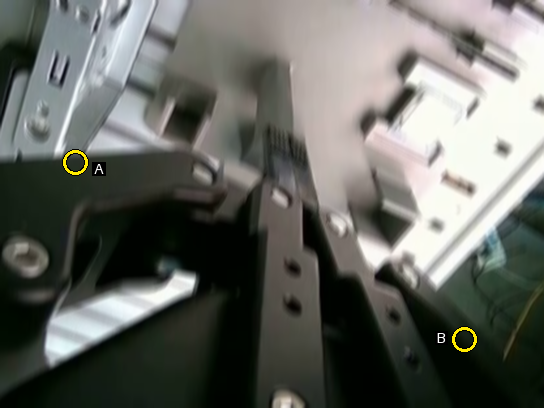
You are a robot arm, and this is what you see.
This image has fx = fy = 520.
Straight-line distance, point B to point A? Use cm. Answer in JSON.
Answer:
{"value_cm": 8.7}
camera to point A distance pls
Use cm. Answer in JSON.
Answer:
{"value_cm": 9.7}
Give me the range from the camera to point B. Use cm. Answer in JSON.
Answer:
{"value_cm": 10.9}
